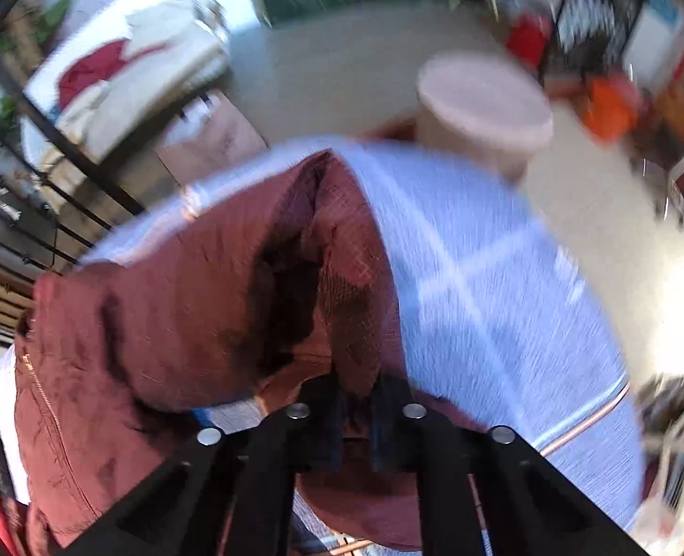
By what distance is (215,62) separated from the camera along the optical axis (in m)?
0.827

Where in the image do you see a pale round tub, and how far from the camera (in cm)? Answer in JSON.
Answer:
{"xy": [486, 106], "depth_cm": 43.4}

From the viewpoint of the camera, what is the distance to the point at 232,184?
214 millimetres

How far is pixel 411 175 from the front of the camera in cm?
19.3

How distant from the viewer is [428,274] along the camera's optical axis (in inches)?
6.77

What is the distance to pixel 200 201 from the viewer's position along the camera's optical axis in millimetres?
213

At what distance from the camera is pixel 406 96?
0.950 m

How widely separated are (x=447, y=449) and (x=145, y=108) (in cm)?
131.1

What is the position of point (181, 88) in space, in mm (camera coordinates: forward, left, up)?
(834, 638, 741)

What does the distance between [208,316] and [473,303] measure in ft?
0.473

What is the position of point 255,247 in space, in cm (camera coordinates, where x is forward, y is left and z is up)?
(10.3, 3.2, 1.1)

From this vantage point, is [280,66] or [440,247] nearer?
[440,247]

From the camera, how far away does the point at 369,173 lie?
19.8 centimetres

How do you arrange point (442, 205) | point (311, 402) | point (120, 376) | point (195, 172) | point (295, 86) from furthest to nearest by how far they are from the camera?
point (295, 86)
point (195, 172)
point (442, 205)
point (120, 376)
point (311, 402)

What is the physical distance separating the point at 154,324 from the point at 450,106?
55.1cm

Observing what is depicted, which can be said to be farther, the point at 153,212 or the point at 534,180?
the point at 534,180

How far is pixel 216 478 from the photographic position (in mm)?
56

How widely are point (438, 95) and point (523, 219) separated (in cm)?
42.8
